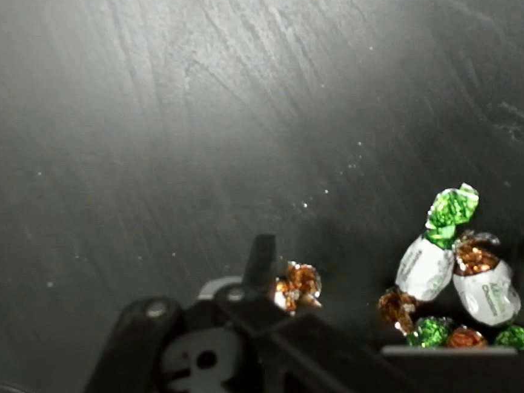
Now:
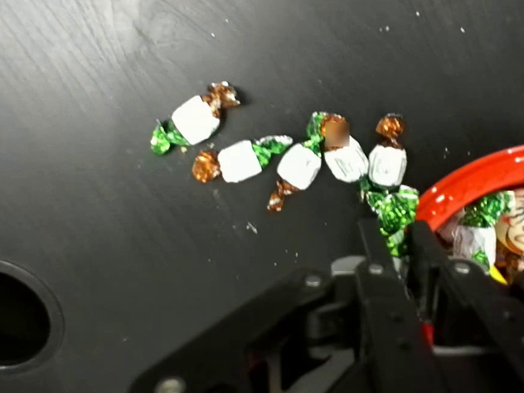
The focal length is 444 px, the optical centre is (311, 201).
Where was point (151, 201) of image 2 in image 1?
hidden
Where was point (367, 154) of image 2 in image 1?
hidden
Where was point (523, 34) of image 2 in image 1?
out of view
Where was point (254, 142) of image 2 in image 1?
hidden
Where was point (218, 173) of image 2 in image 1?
hidden
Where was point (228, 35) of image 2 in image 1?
[328, 212]
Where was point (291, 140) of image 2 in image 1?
hidden
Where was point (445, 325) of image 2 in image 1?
on the gripper
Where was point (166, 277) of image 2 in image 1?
out of view
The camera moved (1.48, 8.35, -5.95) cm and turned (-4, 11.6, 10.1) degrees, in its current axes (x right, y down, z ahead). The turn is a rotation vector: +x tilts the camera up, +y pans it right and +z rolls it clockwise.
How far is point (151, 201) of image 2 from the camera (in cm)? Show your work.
In image 1: hidden, so can't triangulate
Estimated depth ≈ 26.7 cm
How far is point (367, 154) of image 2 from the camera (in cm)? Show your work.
In image 1: hidden, so can't triangulate
Estimated depth ≈ 26.3 cm
